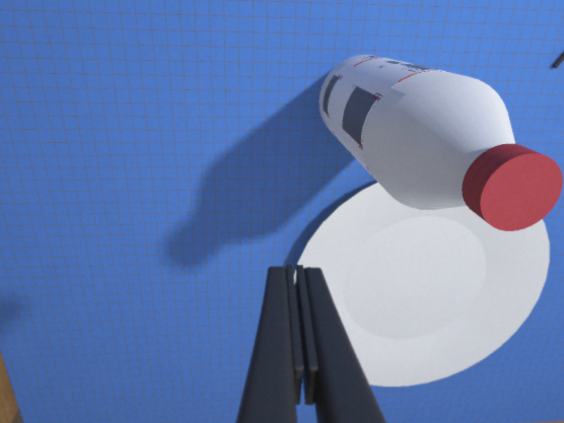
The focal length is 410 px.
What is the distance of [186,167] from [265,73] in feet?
0.324

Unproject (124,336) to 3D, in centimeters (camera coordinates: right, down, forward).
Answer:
(-15.6, 12.3, 39.9)

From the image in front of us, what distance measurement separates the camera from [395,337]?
0.433 m

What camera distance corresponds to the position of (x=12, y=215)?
33.4 cm

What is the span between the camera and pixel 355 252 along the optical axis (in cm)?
38.2

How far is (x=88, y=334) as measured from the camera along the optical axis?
15.47 inches

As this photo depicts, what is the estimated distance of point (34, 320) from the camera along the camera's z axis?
37.9cm

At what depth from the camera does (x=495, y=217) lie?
0.152 meters

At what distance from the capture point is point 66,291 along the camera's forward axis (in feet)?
1.215

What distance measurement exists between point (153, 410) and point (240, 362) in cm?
11.5

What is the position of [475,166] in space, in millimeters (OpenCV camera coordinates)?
(71, -17, 153)

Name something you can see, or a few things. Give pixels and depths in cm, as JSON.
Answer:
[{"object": "plate", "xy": [425, 284], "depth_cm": 40.8}, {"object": "bottle", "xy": [437, 141], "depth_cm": 17.3}]

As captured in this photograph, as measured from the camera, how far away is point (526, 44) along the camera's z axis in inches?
12.78
